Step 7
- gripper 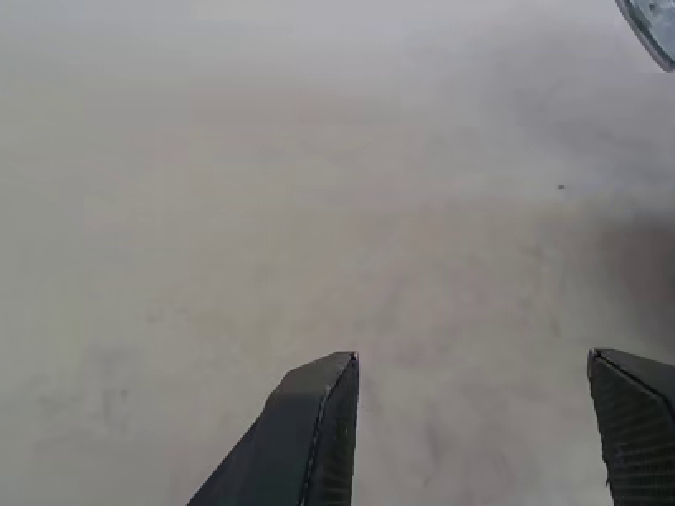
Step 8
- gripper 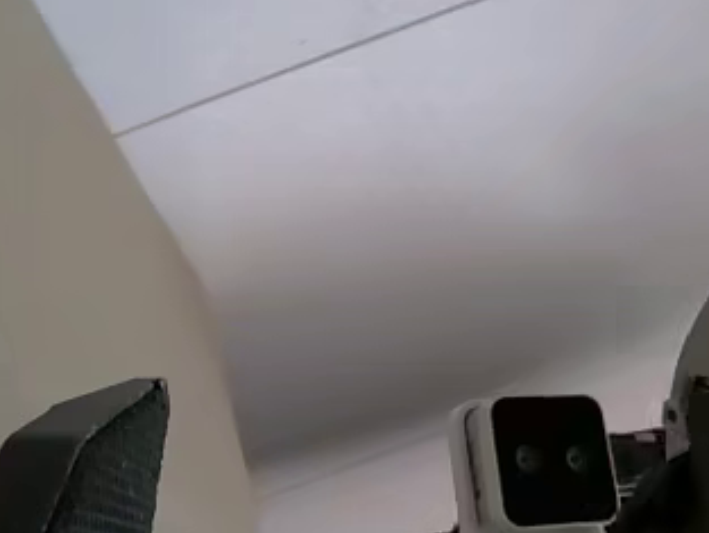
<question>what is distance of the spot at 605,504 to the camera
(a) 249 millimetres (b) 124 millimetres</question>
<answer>a</answer>
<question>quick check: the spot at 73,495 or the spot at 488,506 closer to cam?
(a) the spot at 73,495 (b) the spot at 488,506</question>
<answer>a</answer>
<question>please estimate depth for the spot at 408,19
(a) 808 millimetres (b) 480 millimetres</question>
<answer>a</answer>
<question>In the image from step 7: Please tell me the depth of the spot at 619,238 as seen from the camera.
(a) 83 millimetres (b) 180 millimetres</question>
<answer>b</answer>
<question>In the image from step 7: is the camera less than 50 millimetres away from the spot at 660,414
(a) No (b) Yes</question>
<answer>a</answer>
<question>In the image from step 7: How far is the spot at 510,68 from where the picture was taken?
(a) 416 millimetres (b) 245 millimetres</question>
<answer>b</answer>
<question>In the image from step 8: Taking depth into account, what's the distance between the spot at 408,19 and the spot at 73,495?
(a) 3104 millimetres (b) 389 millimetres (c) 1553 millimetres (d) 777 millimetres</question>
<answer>d</answer>
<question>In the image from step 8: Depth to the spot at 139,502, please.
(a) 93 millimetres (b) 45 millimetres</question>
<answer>a</answer>
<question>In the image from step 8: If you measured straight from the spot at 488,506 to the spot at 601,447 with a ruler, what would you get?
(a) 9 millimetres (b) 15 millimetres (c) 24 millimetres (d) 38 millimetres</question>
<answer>d</answer>
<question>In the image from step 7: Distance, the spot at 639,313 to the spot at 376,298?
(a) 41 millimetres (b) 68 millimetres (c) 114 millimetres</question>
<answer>b</answer>
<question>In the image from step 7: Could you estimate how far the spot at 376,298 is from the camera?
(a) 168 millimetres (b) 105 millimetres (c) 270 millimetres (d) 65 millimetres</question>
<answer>a</answer>
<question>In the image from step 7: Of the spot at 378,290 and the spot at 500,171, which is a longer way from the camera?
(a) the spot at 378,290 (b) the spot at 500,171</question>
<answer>b</answer>
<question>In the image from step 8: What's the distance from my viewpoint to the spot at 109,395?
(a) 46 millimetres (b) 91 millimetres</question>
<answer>b</answer>
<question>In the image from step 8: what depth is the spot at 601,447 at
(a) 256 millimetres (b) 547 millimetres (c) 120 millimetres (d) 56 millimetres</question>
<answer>a</answer>
